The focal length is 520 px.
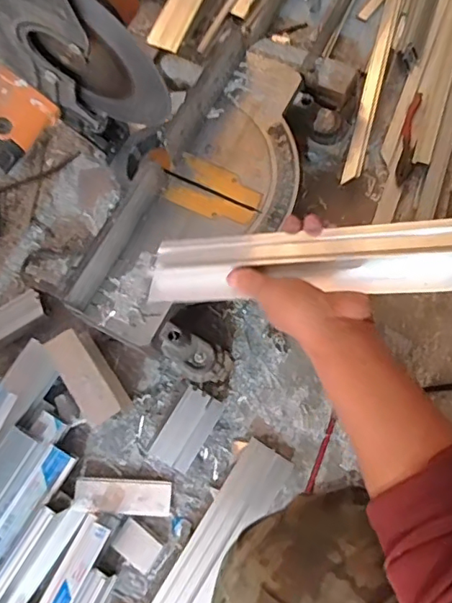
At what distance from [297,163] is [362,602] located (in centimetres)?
55.5

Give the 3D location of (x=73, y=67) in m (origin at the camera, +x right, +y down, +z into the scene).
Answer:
(-0.177, -0.273, 0.591)

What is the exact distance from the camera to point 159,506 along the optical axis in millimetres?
774

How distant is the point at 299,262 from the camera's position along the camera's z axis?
0.475 meters

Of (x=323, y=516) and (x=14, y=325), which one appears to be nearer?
(x=323, y=516)

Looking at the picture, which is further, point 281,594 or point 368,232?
point 368,232

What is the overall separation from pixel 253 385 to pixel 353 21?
2.322 feet

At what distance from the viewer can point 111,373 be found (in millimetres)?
798

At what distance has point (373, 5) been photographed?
0.946 metres

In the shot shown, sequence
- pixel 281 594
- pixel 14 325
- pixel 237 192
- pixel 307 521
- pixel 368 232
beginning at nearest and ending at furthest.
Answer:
1. pixel 281 594
2. pixel 307 521
3. pixel 368 232
4. pixel 237 192
5. pixel 14 325

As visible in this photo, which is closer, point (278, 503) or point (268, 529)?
point (268, 529)

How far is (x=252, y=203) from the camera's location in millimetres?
739

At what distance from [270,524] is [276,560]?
24mm

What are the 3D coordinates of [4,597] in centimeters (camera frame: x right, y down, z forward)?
(-30.6, 40.7, 79.3)

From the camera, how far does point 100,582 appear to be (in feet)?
2.425

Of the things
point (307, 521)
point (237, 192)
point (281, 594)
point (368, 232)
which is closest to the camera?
point (281, 594)

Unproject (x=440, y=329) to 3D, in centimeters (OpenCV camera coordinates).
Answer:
(33.0, 4.1, 79.7)

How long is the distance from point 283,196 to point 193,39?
42.7cm

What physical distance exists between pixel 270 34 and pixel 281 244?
26.05 inches

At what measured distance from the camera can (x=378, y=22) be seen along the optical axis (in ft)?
3.085

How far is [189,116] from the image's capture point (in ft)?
2.411

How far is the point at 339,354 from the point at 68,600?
0.540 metres

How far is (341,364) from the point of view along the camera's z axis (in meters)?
0.392
